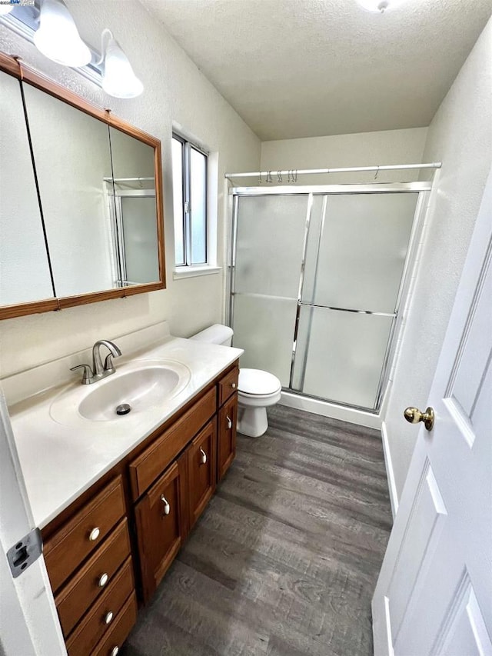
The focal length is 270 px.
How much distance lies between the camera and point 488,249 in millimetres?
607

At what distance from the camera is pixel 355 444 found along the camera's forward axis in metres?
2.04

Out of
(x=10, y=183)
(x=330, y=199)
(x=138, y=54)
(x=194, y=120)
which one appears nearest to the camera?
(x=10, y=183)

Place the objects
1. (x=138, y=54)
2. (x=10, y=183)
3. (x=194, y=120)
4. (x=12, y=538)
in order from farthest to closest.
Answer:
1. (x=194, y=120)
2. (x=138, y=54)
3. (x=10, y=183)
4. (x=12, y=538)

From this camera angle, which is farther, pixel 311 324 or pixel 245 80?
pixel 311 324

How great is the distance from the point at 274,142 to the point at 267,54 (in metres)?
1.26

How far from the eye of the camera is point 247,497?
1.57m

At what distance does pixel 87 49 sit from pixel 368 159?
2350 millimetres

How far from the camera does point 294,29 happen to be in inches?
51.5

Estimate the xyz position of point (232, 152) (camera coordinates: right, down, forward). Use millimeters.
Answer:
(-109, -1418, 2178)

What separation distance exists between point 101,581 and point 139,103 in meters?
1.86

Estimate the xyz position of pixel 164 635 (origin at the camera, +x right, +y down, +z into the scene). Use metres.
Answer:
(-0.30, 1.15, 1.01)

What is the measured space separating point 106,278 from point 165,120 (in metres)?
0.95

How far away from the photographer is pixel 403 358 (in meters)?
1.86

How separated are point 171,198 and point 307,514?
193cm

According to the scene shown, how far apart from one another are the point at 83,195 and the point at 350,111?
207 cm

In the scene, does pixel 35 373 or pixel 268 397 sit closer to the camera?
pixel 35 373

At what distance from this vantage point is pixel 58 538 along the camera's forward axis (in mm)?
623

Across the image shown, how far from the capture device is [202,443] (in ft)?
4.14

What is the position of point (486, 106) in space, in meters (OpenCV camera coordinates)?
(0.98, -0.90, 1.09)

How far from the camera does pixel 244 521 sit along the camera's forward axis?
143 centimetres

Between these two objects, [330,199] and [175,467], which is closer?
[175,467]

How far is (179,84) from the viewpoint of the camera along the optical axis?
4.93 feet
